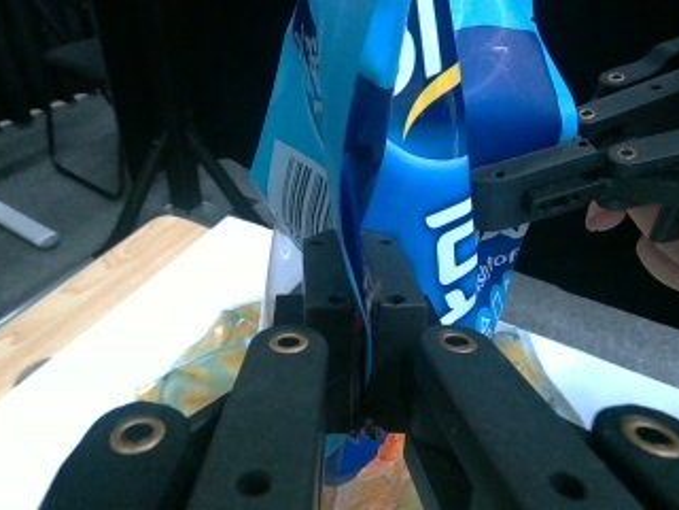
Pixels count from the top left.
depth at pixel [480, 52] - 14.6 cm
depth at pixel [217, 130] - 161.9 cm
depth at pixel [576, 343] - 120.4 cm
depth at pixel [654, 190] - 14.7 cm
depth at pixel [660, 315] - 124.7 cm
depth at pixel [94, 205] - 158.2 cm
